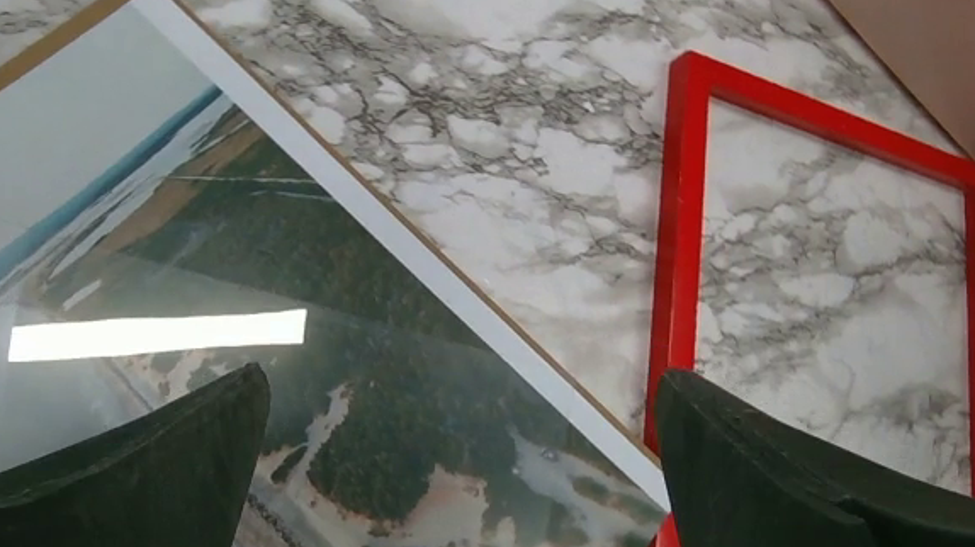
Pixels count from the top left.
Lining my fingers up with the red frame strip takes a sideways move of 0.147 metres right.
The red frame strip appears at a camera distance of 0.445 metres.
